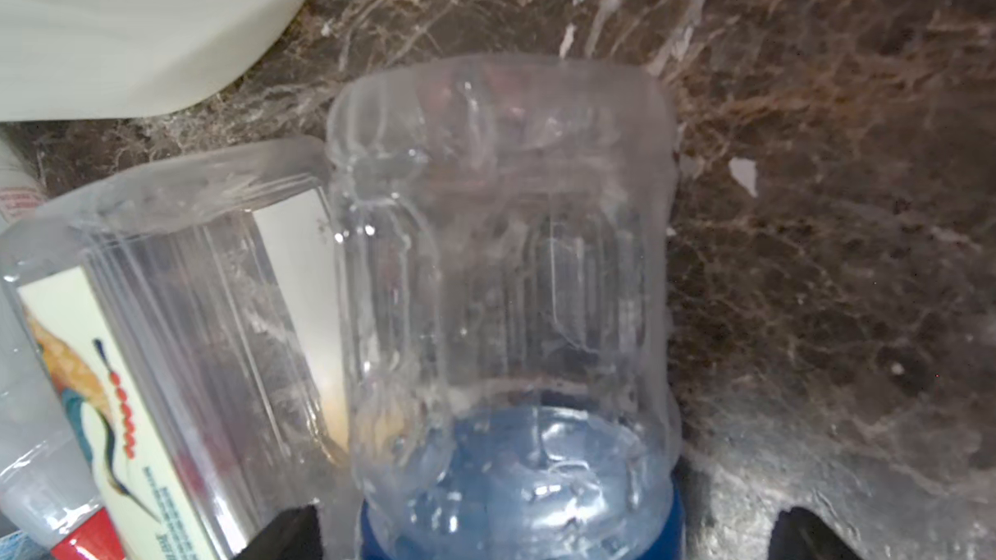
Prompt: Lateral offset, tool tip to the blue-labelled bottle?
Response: Right by 0.005 metres

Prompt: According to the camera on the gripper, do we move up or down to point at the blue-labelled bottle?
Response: Up

